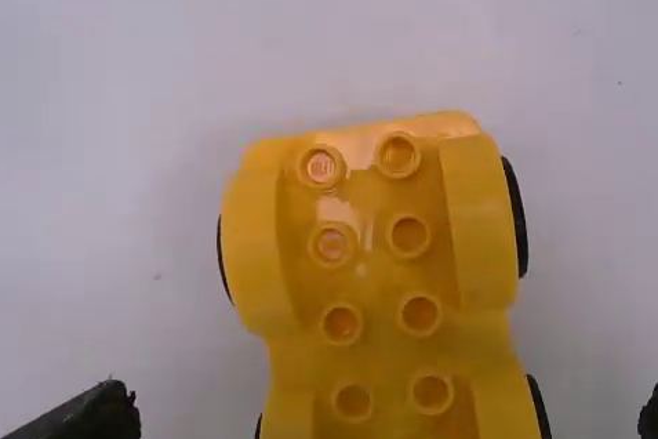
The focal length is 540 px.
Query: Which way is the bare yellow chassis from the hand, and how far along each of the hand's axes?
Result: 0.0in to the right, 0.0in up and 0.6in forward
